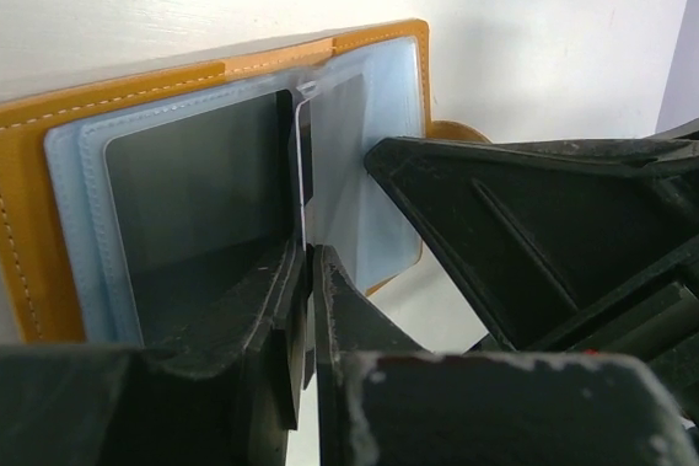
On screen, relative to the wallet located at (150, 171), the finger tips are lower.
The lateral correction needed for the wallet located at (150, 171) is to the left.
